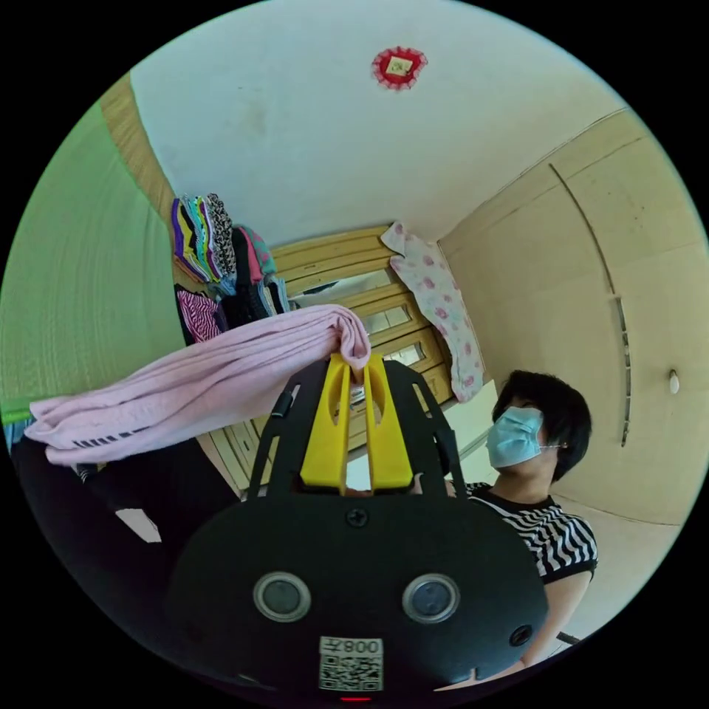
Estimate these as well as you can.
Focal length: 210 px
[request] Which has the larger distance to the camera, the point at (245,247) or the point at (335,224)?
[reply] point at (335,224)
[request] Which has the larger distance to the camera, the point at (278,254) or the point at (385,471)?
[reply] point at (278,254)
